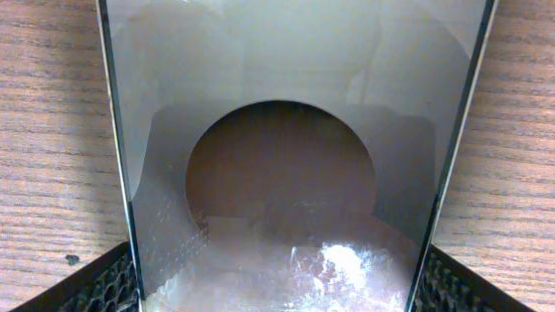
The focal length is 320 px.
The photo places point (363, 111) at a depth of 7.6 cm.
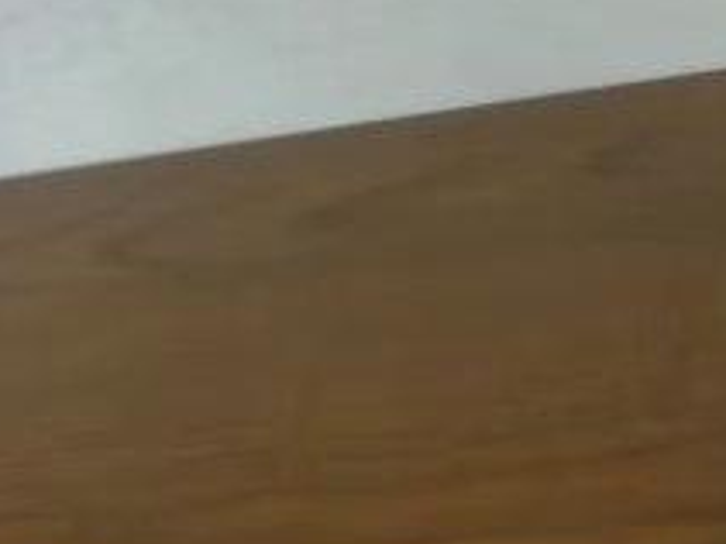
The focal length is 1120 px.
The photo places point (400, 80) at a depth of 61.0 cm.
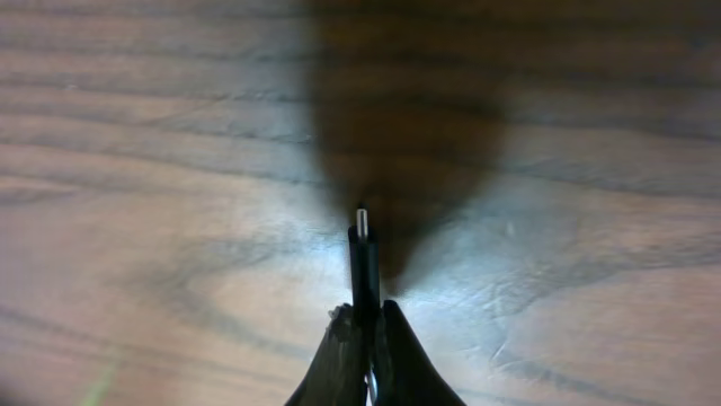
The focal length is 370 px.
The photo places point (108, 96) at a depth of 8.2 cm.
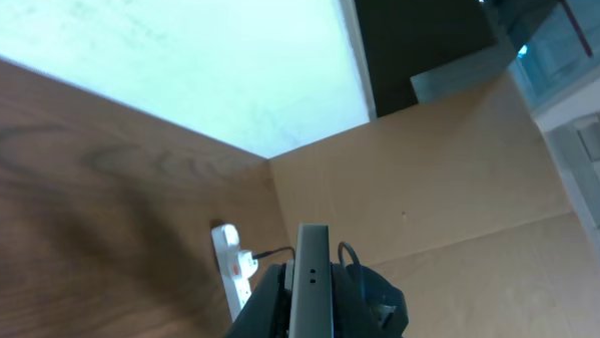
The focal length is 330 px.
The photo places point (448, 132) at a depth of 90.8 cm.
